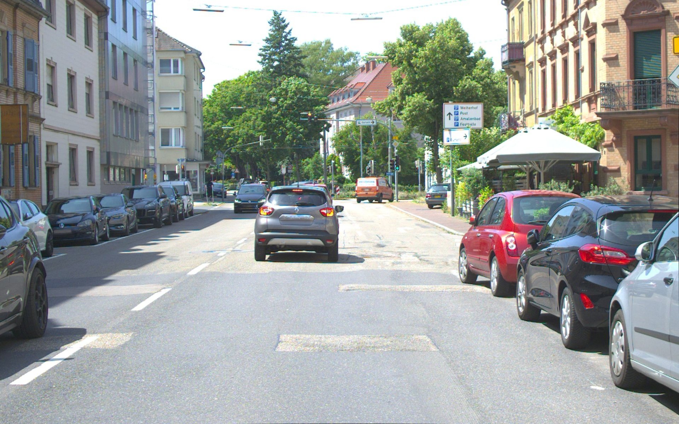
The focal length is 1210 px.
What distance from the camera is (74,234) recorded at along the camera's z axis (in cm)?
3458

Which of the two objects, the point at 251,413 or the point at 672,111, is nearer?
the point at 251,413

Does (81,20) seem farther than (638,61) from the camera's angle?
Yes

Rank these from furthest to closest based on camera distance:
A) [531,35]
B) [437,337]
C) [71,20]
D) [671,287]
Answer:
[531,35] > [71,20] > [437,337] > [671,287]

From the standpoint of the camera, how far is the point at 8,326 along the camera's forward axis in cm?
1116

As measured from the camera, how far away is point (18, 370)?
33.7 feet

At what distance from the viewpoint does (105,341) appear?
12071mm

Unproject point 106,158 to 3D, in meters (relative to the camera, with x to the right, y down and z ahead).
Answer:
(-10.57, -2.26, 55.47)

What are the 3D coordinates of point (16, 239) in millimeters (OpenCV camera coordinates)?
(-2997, 297, 11321)

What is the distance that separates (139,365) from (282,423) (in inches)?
120

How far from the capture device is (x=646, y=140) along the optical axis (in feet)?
132

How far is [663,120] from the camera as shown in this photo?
39.7m

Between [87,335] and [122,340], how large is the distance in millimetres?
758

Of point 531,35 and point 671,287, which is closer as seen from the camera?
point 671,287

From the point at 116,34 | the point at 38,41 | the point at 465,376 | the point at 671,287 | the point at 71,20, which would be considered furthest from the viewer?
the point at 116,34

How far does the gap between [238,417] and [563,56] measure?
4554 cm

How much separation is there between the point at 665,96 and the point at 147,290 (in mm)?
26636

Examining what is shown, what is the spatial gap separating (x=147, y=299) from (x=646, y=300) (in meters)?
9.13

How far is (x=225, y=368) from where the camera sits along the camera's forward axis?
10353mm

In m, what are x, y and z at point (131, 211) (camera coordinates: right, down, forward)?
(-6.88, 0.12, 40.44)

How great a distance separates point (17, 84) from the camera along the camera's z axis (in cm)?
3964

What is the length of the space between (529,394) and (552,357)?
2.06 m

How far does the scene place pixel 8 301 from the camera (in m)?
11.1
